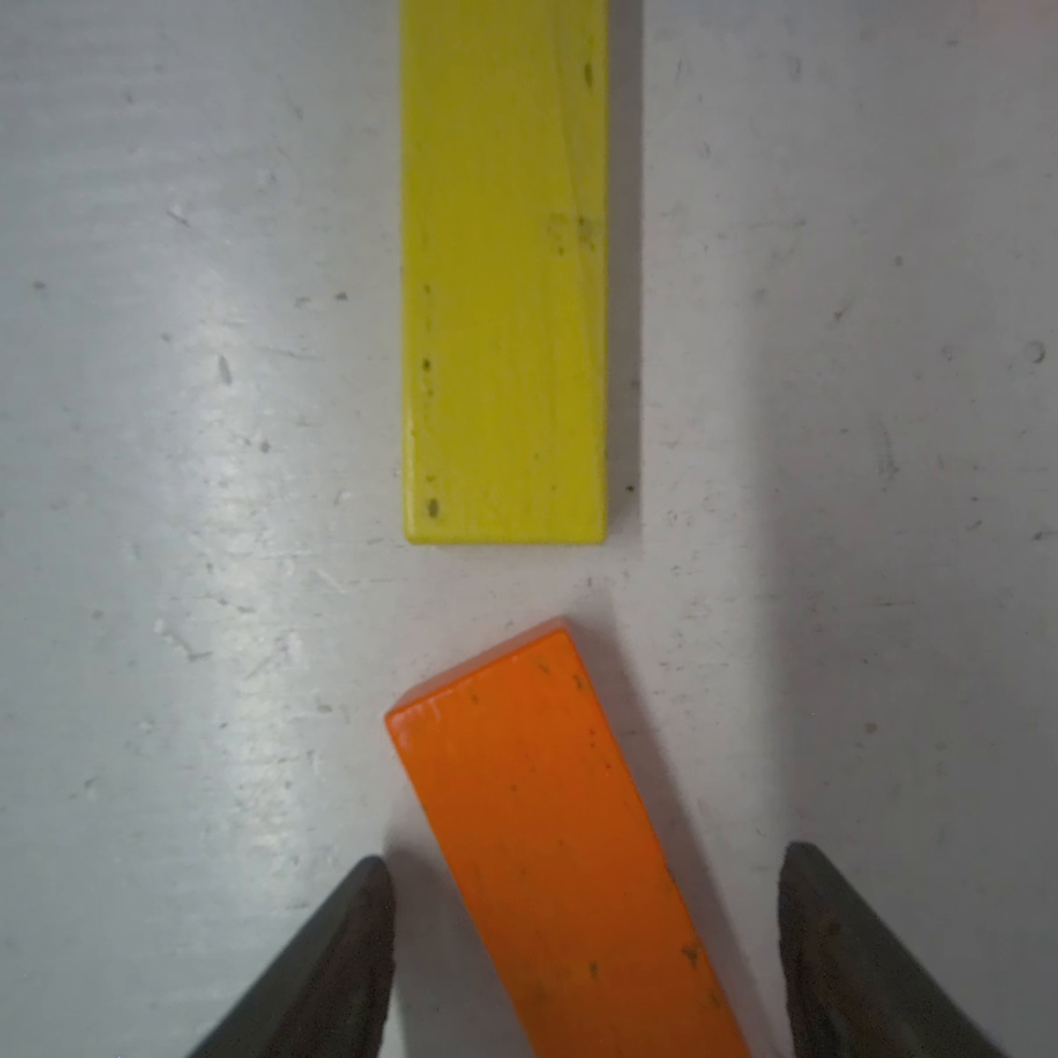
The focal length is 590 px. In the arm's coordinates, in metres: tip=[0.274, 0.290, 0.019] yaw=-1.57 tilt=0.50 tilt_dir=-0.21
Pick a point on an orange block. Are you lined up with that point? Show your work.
Orange block: at (540, 825)
Spot straight below the gripper: (571, 891)
Gap right in the image ≈ -0.006 m
Gap up in the image ≈ 0.013 m
Image right, in the arm's axes = (cos(yaw), sin(yaw)) = (cos(-1.57), sin(-1.57)) = (0.001, -1.000)
Image up, in the arm's axes = (-sin(yaw), cos(yaw)) = (1.000, 0.001)
Move = gap right · image right + gap up · image up = -0.006 · (0.001, -1.000) + 0.013 · (1.000, 0.001) = (0.013, 0.006) m
Goal = tip + move = (0.274, 0.290) + (0.013, 0.006) = (0.287, 0.296) m
Distance to move = √(0.013² + 0.006²) = 0.014 m
Lined up (within 0.02 m)? 0.014 < 0.02, so yes
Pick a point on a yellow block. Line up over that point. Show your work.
Yellow block: at (503, 274)
Spot straight below the gripper: (571, 891)
Gap right in the image ≈ -0.012 m
Gap up in the image ≈ 0.087 m
Image right, in the arm's axes = (cos(yaw), sin(yaw)) = (cos(-1.57), sin(-1.57)) = (0.001, -1.000)
Image up, in the arm's axes = (-sin(yaw), cos(yaw)) = (1.000, 0.001)
Move = gap right · image right + gap up · image up = -0.012 · (0.001, -1.000) + 0.087 · (1.000, 0.001) = (0.087, 0.012) m
Goal = tip + move = (0.274, 0.290) + (0.087, 0.012) = (0.361, 0.302) m
Distance to move = √(0.087² + 0.012²) = 0.088 m
Already lined up (within 0.02 m)? 0.088 ≥ 0.02, so no
